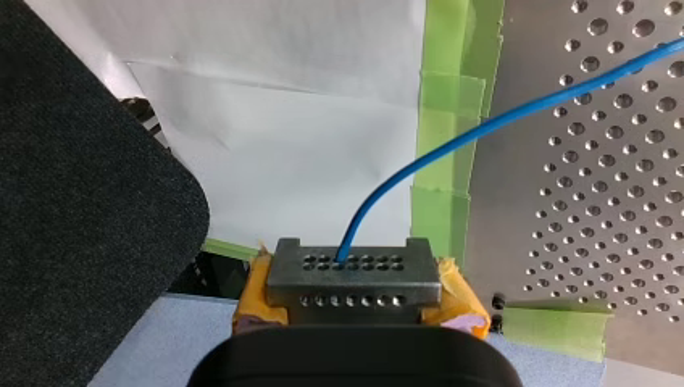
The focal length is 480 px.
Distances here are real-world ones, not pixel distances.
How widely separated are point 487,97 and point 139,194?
1.079 ft

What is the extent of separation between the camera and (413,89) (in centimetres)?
30.7

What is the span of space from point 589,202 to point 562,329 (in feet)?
0.447

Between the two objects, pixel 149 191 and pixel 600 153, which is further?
pixel 149 191

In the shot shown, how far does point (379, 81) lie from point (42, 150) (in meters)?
0.287

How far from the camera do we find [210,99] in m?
0.402

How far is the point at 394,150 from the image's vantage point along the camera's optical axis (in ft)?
1.135

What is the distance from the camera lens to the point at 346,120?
346 mm

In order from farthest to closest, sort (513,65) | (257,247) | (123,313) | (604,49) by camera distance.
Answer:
(257,247) → (123,313) → (513,65) → (604,49)

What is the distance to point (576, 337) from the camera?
39.8cm

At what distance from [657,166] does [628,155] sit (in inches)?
0.68

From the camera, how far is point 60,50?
41.5 cm

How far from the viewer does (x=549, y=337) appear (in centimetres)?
41.0

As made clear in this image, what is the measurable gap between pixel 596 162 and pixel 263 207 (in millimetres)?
277

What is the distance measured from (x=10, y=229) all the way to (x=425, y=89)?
1.089 ft

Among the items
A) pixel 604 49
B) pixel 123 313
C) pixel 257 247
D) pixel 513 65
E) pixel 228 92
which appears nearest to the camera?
pixel 604 49

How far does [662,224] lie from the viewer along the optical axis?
0.305 m

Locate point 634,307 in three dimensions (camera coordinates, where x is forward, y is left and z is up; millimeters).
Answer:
(358, -213, -73)

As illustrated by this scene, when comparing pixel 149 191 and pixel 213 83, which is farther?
pixel 149 191

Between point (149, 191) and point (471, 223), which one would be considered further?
point (149, 191)

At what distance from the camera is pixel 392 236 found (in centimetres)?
40.6

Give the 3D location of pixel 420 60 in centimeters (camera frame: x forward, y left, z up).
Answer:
(29.2, -4.6, 8.8)

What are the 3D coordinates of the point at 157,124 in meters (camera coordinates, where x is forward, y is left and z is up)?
(0.471, 0.180, 0.079)
